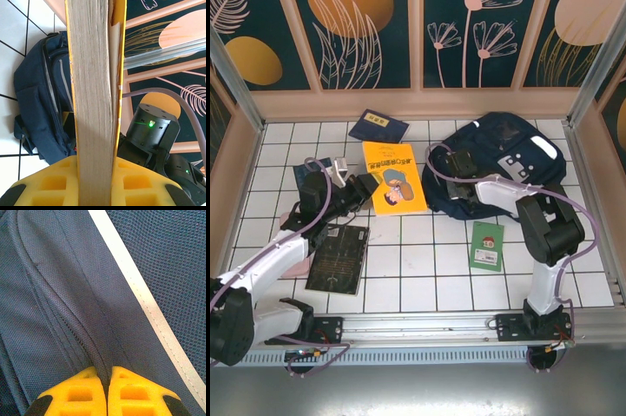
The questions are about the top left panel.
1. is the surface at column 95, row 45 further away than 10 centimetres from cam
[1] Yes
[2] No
[2] No
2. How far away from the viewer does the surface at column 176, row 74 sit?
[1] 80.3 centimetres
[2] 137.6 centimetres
[1] 80.3 centimetres
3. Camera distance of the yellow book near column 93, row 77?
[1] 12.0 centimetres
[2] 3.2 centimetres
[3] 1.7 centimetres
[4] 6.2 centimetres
[4] 6.2 centimetres
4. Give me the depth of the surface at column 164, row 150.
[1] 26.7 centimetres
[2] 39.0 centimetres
[1] 26.7 centimetres
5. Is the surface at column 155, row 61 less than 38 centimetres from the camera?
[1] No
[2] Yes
[1] No
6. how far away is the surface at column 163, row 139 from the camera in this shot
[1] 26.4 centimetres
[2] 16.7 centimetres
[1] 26.4 centimetres
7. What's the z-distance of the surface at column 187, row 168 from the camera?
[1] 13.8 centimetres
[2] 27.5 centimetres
[2] 27.5 centimetres
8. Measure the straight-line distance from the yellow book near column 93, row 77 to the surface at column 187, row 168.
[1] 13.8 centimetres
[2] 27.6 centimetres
[2] 27.6 centimetres
